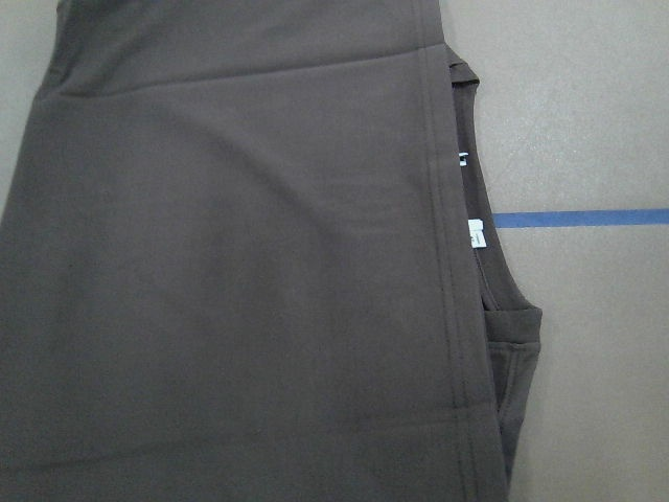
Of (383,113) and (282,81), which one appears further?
(282,81)

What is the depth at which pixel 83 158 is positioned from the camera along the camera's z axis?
37.4 cm

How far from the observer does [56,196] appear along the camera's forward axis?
363mm

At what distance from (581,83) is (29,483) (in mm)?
429

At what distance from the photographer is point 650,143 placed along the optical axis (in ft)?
0.99

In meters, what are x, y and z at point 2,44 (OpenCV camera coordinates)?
(-0.312, -0.192, 0.450)

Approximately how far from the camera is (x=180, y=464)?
0.891ft

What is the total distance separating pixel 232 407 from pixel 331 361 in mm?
63

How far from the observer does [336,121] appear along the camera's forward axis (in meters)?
0.35

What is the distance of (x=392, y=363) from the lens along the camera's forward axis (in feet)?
0.90

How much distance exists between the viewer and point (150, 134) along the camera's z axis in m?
0.37

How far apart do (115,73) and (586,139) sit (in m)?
0.37

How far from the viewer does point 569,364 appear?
26.0 cm

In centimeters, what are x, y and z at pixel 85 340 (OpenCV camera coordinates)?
(-16.2, 5.9, 31.1)

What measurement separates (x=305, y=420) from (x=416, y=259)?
4.49 inches

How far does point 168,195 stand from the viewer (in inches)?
13.66

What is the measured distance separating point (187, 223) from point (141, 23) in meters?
0.22

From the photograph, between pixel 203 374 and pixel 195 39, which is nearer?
pixel 203 374

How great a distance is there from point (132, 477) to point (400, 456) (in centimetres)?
15.2

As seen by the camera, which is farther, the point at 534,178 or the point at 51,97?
the point at 51,97

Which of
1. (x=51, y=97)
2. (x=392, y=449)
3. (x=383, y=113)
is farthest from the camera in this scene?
(x=51, y=97)

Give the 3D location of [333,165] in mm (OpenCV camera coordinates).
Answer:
(-1, -58, 334)

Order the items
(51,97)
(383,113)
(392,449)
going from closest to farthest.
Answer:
(392,449)
(383,113)
(51,97)
